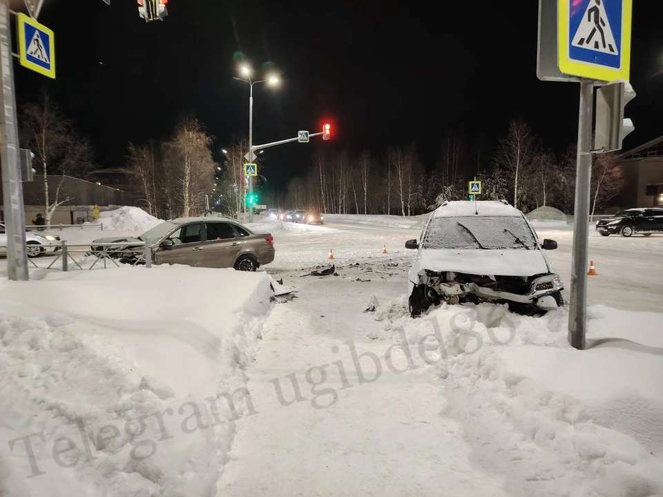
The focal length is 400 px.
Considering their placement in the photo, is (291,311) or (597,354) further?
(291,311)

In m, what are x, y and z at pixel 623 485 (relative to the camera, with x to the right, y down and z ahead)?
(1.85, 1.51, 2.53)

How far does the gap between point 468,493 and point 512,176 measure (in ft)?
157

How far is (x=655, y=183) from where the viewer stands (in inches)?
1882

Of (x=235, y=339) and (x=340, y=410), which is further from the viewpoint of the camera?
(x=235, y=339)

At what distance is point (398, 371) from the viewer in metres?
4.74

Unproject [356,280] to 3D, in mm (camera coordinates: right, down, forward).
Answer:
(651, 853, 10570)

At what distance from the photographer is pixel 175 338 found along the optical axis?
4426 mm

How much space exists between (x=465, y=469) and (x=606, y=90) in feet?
12.1

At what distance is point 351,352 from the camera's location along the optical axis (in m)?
5.34

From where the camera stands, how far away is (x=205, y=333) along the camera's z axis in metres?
4.83

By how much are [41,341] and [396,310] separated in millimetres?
5224

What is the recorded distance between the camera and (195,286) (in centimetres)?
662

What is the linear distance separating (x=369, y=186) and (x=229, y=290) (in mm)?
63077

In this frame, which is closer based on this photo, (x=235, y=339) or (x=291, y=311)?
(x=235, y=339)

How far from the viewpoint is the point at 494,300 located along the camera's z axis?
5.54 metres

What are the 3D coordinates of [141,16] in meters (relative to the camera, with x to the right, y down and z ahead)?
(-3.74, -4.59, 7.86)

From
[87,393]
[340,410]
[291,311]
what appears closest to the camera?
[87,393]

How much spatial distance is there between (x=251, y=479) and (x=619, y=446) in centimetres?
262

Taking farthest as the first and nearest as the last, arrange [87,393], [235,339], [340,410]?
[235,339] > [340,410] > [87,393]

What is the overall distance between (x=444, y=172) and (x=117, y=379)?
55.0 meters

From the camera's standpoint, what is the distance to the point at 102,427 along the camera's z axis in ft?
9.33

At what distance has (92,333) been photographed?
152 inches
